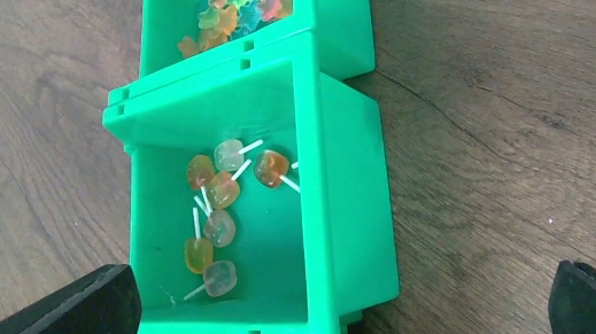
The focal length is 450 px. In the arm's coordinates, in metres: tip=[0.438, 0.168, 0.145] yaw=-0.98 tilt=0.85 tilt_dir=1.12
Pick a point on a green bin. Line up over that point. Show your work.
Green bin: at (311, 251)
Spot straight below the gripper: (485, 270)
Offset right in the image ≈ -0.042 m
Offset up in the image ≈ 0.008 m
Image right, in the arm's axes = (cos(yaw), sin(yaw)) = (cos(-0.98), sin(-0.98)) = (0.557, -0.830)
Image up, in the arm's axes = (-sin(yaw), cos(yaw)) = (0.830, 0.557)
Move = offset right × image right + offset up × image up = -0.042 × (0.557, -0.830) + 0.008 × (0.830, 0.557) = (-0.017, 0.039) m
New position = tip + move = (0.438, 0.168) + (-0.017, 0.039) = (0.421, 0.207) m
Distance to move = √((-0.017)² + 0.039²) = 0.043 m
Already lined up (within 0.02 m)? 0.043 ≥ 0.02, so no
